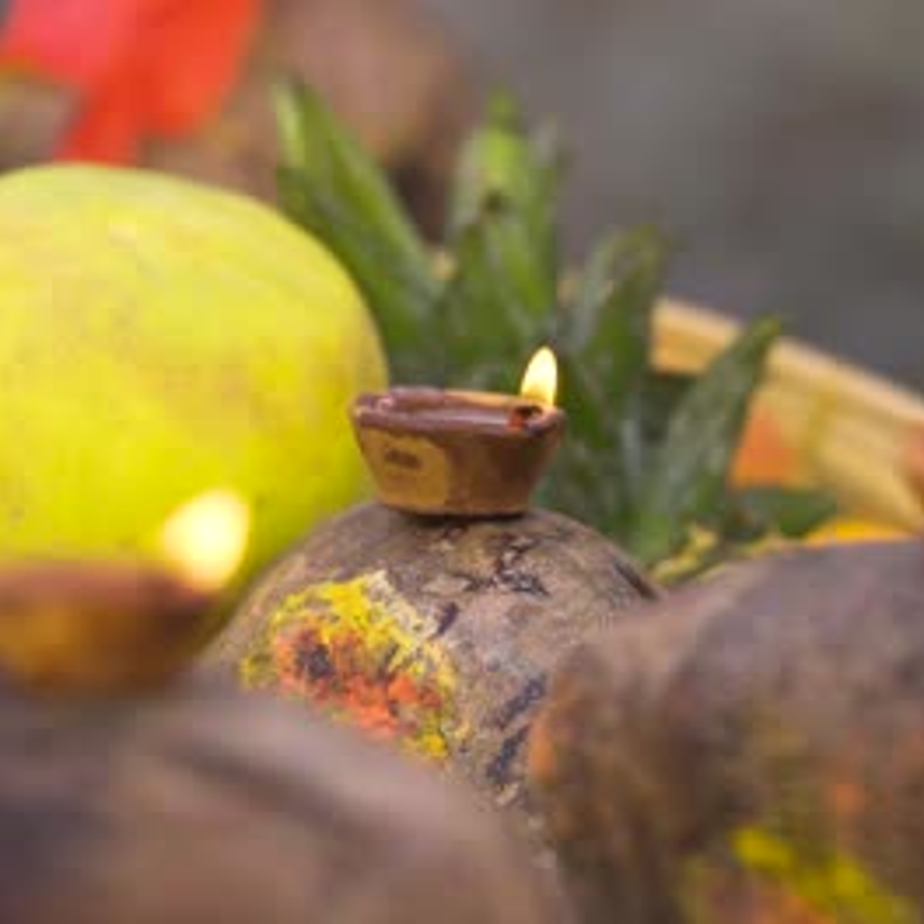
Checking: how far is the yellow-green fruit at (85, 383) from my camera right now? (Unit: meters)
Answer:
Maybe 0.869 m.
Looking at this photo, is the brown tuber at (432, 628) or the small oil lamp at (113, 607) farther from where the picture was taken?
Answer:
The brown tuber is the farther one.
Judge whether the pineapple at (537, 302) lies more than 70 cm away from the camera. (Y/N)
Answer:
Y
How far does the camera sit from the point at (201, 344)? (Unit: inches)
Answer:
It's 34.8 in away.
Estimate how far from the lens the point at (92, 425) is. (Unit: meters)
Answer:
0.869 m from the camera.
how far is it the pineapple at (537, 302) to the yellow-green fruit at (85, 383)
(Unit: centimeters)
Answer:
Approximately 16.8 cm.
